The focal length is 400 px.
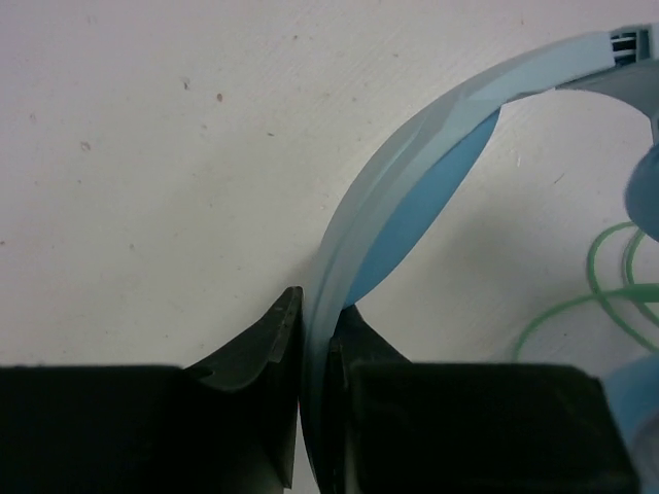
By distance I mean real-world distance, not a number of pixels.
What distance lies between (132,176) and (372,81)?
0.191m

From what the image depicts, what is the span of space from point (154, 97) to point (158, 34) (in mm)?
46

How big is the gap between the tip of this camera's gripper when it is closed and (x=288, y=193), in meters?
0.158

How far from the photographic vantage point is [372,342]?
0.301ft

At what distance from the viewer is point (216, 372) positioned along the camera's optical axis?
0.073m

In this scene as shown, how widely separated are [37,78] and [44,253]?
0.434 ft

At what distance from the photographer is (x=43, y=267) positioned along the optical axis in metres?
0.304

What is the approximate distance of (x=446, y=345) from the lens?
0.956 feet

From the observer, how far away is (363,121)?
0.954 feet

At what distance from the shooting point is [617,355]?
11.26 inches

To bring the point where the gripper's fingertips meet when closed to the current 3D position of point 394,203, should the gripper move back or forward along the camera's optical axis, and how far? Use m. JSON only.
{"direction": "back", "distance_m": 0.061}

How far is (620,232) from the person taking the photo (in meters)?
0.284

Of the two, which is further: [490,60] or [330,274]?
[490,60]

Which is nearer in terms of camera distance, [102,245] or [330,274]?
[330,274]

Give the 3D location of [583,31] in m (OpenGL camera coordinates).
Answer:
(0.179, 0.154, -0.283)

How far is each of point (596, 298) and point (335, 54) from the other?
0.260m

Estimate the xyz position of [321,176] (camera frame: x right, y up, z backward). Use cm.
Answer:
(-0.7, 5.2, -29.3)

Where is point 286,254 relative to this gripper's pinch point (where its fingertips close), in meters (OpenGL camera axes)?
(-0.027, 0.012, -0.146)

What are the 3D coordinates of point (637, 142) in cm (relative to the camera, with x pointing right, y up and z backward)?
(21.9, 7.5, -28.3)

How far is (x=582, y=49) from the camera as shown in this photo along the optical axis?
0.284ft

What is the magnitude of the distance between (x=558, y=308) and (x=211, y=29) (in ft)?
1.068

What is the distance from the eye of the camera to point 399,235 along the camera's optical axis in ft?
0.326

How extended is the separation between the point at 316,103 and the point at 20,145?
229 mm

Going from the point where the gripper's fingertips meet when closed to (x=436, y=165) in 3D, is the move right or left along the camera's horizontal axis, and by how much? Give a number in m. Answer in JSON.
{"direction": "right", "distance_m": 0.029}
